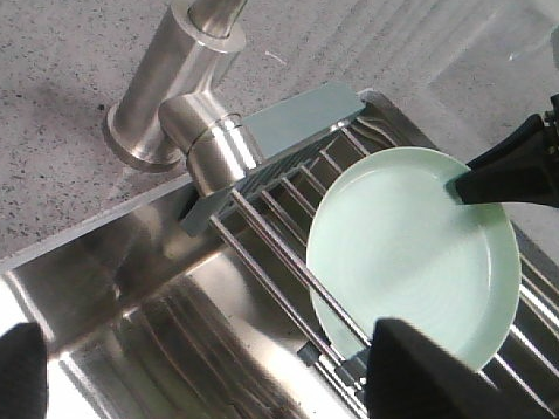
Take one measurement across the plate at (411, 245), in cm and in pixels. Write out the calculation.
Actual size ≈ 17.2 cm
Opposite edges: (316, 214), (519, 281)
Size in pixels = √((519 - 316)² + (281 - 214)²) = 214 px
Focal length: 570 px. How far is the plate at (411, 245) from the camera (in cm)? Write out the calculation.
Depth = focal length × actual size / size in pixels = 570 × 17.2 / 214 = 45.8 cm
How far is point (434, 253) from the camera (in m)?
0.50
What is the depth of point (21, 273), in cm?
29.4
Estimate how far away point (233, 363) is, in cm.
52.1
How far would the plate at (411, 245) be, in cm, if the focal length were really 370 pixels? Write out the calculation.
Depth = focal length × actual size / size in pixels = 370 × 17.2 / 214 = 29.7 cm
